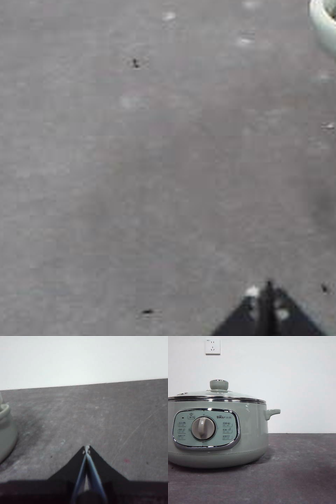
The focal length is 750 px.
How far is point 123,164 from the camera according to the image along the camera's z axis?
407 millimetres

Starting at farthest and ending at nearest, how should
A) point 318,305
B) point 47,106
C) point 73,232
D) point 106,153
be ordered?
point 47,106 > point 106,153 > point 73,232 > point 318,305

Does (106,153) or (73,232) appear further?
(106,153)

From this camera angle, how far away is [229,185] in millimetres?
376

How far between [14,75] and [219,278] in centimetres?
26.2

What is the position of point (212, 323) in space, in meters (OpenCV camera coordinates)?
(0.018, 0.062, 0.298)

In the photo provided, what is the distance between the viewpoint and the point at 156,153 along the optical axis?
0.412 m

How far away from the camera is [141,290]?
320 millimetres

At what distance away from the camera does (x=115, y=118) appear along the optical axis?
0.452 metres

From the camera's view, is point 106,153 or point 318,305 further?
point 106,153

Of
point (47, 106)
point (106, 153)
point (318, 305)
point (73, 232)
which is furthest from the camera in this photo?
point (47, 106)

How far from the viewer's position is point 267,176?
1.242ft

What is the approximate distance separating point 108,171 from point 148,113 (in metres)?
0.062

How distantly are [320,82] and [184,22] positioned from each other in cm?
14.7

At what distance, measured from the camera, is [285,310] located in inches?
4.71

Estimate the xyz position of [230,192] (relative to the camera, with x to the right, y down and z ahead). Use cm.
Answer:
(3.1, 1.2, 37.1)

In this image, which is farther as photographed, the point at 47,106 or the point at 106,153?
the point at 47,106

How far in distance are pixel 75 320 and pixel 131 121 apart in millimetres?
161

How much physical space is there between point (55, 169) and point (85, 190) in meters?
0.030

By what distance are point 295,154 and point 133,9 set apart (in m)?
0.259

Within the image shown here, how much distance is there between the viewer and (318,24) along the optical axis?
242 millimetres

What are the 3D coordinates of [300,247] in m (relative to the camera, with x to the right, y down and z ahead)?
(0.058, 0.035, 0.328)

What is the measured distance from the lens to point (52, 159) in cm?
42.1
